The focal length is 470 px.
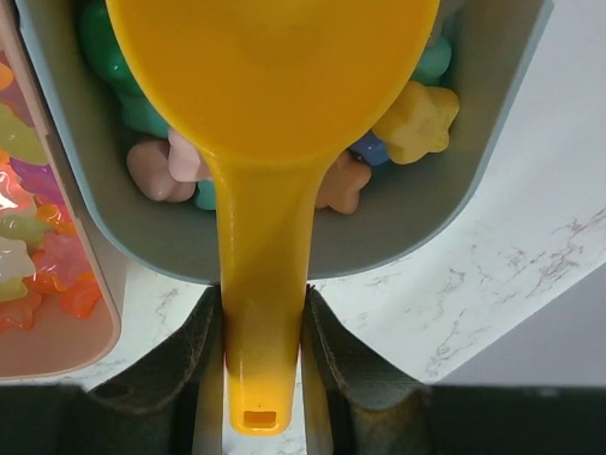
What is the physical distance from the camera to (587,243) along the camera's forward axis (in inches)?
9.22

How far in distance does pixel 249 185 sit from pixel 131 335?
0.174 metres

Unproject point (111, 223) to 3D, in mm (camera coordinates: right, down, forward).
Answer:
(-52, -1, 124)

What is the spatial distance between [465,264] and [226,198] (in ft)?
0.556

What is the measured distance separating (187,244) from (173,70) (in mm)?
80

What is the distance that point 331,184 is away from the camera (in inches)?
5.96

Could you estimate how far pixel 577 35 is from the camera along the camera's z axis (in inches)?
5.95

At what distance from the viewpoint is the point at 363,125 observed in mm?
83

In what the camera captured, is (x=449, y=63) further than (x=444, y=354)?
No

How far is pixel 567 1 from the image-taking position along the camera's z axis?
0.143 m

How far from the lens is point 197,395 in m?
0.073

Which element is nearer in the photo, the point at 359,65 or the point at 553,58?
the point at 359,65

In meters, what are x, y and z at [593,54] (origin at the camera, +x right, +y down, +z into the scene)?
(0.093, -0.056, 0.157)

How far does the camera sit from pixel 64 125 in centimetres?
10.0

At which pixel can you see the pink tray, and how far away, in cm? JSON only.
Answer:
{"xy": [10, 348], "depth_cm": 17.0}

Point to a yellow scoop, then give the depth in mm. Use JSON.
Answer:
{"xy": [274, 54], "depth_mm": 78}

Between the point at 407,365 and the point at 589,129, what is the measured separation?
180 millimetres

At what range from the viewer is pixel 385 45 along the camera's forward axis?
0.078m

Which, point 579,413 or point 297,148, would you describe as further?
point 297,148

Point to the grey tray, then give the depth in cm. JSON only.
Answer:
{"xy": [432, 192], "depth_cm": 14.3}
